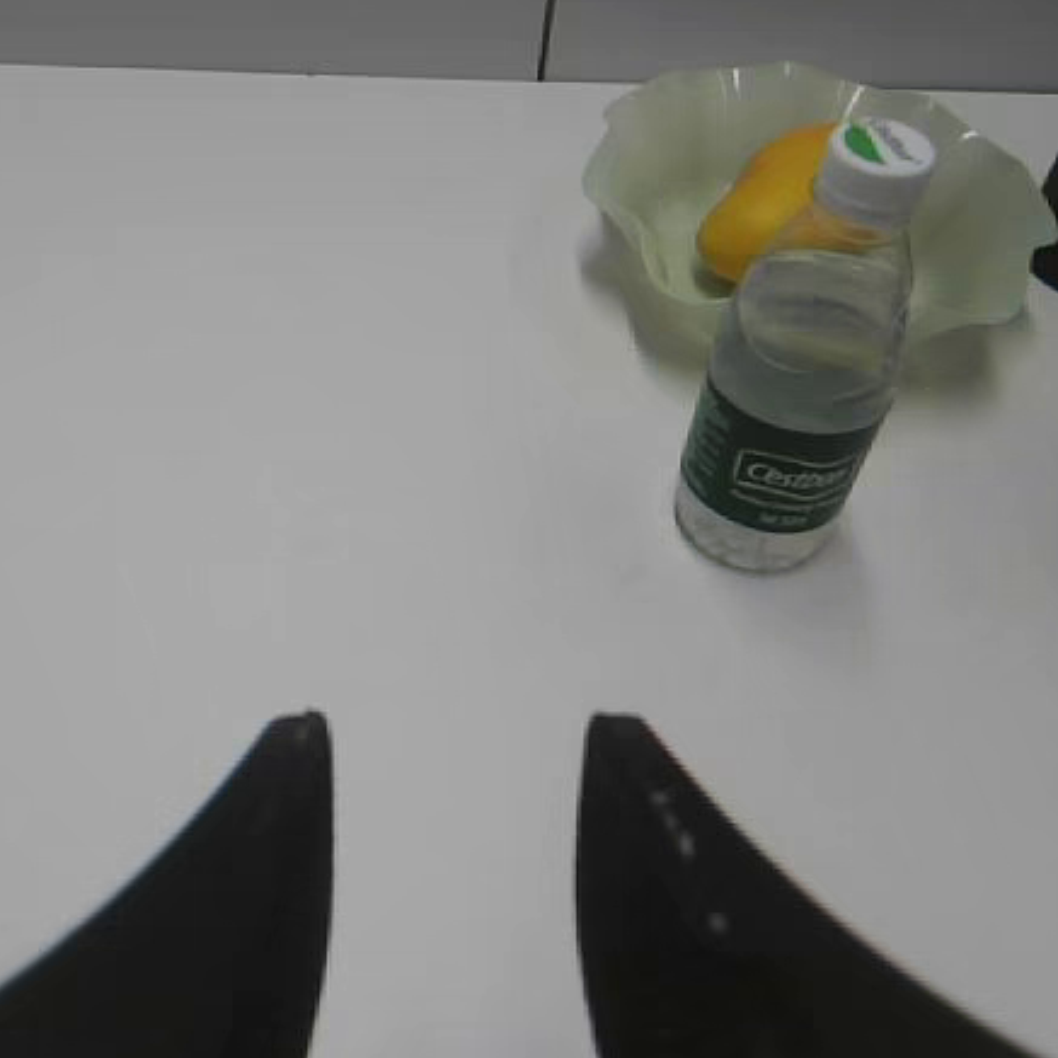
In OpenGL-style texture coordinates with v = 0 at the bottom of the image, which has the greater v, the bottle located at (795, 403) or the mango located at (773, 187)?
the mango

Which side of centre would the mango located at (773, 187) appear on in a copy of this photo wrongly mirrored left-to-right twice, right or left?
right

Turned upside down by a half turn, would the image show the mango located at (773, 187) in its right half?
no

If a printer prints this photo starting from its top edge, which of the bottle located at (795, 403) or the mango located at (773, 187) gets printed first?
the mango

